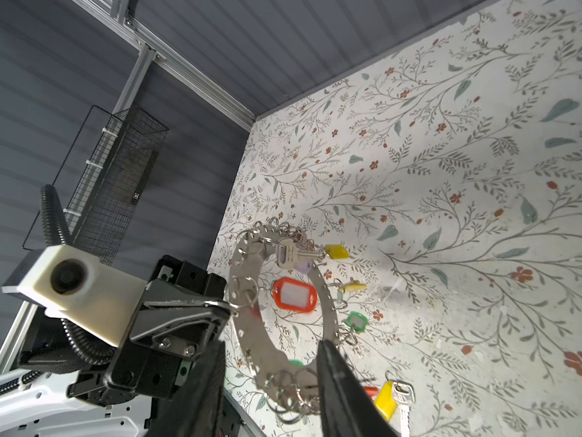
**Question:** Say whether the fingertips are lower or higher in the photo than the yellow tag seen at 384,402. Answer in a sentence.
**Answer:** In the photo, the fingertips appear higher than the yellow tag seen at 384,402.

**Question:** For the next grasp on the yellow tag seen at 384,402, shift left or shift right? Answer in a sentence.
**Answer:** To line up with the yellow tag seen at 384,402, the gripper must shift right.

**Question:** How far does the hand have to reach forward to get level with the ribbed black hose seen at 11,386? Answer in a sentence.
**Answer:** The fingertips would draw even with the ribbed black hose seen at 11,386 after a forward move of 4.4 inches.

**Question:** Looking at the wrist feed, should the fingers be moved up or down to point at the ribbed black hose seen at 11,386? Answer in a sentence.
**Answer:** In the wrist camera frame, the gripper points at the ribbed black hose seen at 11,386 by going down.

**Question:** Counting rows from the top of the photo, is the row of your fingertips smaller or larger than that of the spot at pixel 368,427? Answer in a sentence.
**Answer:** The row number is smaller for the fingertips.

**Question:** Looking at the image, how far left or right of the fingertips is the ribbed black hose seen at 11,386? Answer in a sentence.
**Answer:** Centering the tool tip on the ribbed black hose seen at 11,386 calls for a sideways translation of 11.9 inches left.

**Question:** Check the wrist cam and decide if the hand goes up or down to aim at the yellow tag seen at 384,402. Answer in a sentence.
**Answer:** In the camera picture, the vertical way to aim at the yellow tag seen at 384,402 is down.

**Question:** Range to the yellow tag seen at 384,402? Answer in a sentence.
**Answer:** By my estimate, the yellow tag seen at 384,402 is 12.0 inches from the camera.

